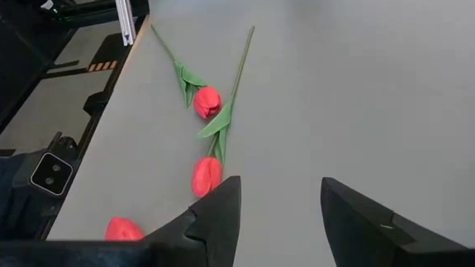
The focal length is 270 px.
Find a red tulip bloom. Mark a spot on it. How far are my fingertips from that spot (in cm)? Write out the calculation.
Where the fingertips would meet: pixel (283, 185), depth ~ 10.9 cm
Red tulip bloom: pixel (123, 231), depth ~ 26.1 cm
Forward = object depth - fingertip depth = 26.1 - 10.9 = 15.2 cm
Right of the fingertips ~ -14.3 cm
Down from the fingertips ~ 7.1 cm
Straight-line distance = sqrt(forward**2 + right**2 + down**2) = sqrt(15.2**2 + (-14.3)**2 + 7.1**2) = 22.0 cm
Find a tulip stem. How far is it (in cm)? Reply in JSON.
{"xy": [166, 46], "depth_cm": 48.2}
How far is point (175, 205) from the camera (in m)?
0.30
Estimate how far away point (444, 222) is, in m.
0.24
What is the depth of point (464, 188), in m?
0.26
